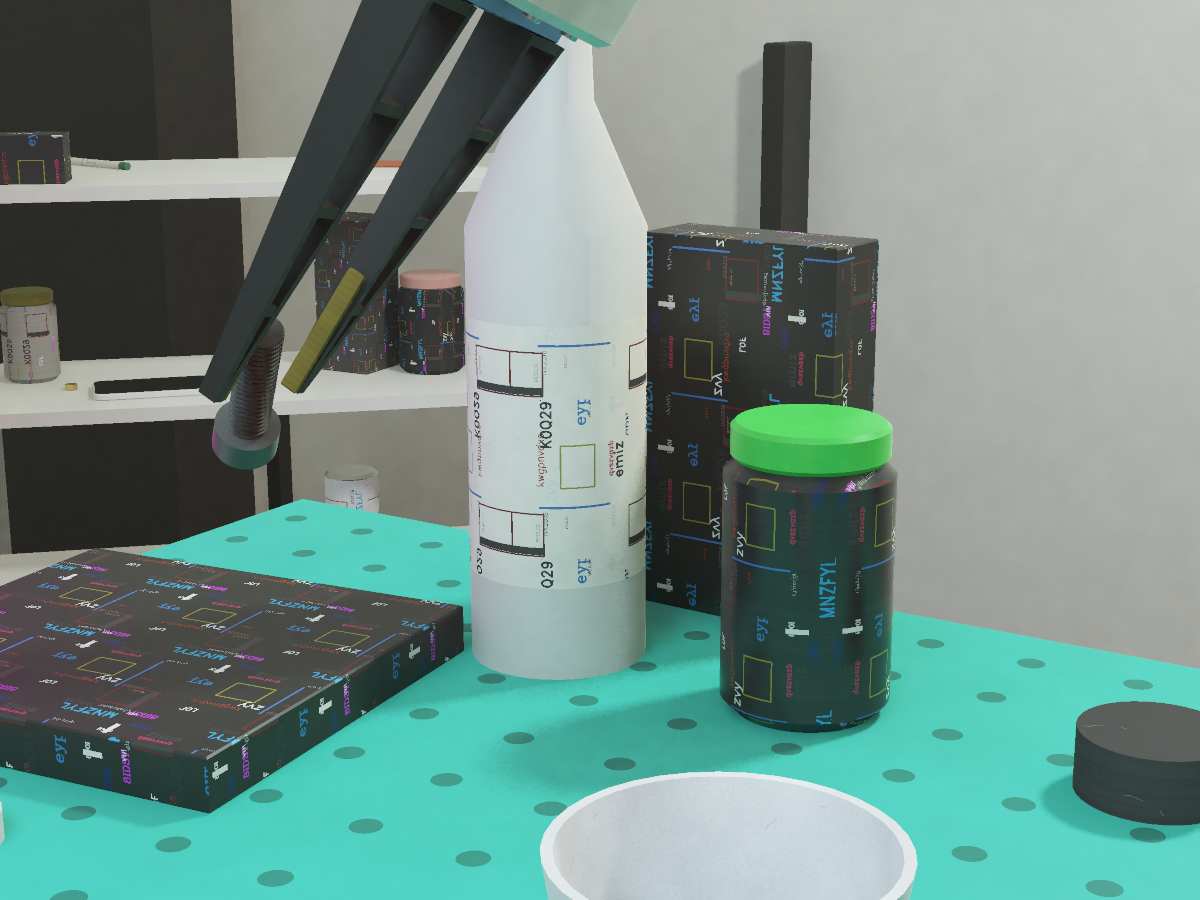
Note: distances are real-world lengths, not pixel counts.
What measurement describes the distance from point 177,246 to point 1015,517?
1.494 m

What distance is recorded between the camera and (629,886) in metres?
0.490

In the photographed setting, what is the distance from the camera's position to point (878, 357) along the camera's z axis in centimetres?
335.9

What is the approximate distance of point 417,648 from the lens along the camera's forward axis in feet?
2.581

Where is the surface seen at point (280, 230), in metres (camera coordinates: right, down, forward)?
(-0.080, -0.055, 0.475)

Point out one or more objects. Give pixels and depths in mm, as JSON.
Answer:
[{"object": "jar", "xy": [808, 566], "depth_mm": 713}, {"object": "bolt", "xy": [251, 409], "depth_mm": 520}]

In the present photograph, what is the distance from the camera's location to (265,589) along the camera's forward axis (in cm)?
84.0

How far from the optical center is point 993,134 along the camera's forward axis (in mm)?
3159

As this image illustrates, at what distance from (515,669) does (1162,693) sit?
26.8cm

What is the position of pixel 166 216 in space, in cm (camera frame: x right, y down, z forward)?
(-69.9, -37.6, 304.3)

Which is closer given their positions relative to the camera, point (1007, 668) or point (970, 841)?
point (970, 841)

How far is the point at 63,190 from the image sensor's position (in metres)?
2.042

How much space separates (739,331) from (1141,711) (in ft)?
0.803

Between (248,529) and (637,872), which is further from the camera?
(248,529)

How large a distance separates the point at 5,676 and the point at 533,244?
267 millimetres

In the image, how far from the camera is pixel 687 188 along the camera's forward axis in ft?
11.479

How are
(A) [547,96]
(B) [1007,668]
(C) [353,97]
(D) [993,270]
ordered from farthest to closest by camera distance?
1. (D) [993,270]
2. (B) [1007,668]
3. (A) [547,96]
4. (C) [353,97]

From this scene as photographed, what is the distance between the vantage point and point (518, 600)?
0.787m
